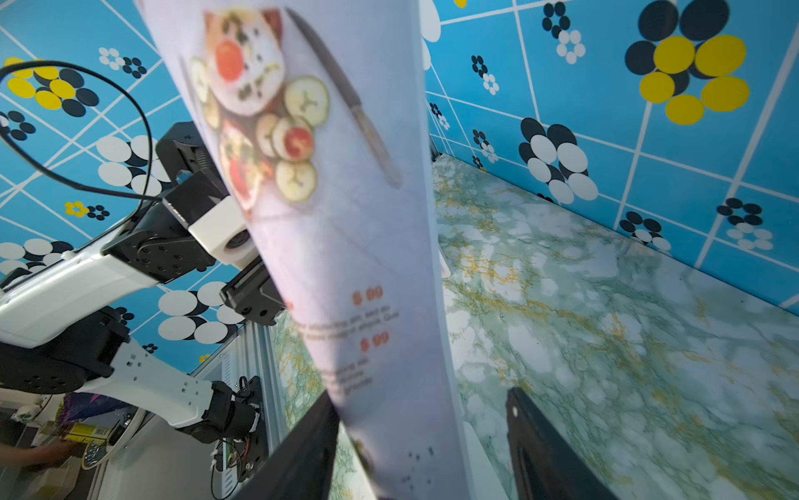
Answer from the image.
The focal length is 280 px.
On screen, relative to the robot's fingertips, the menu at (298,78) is higher.
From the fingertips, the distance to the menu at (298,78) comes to 9.4 centimeters.
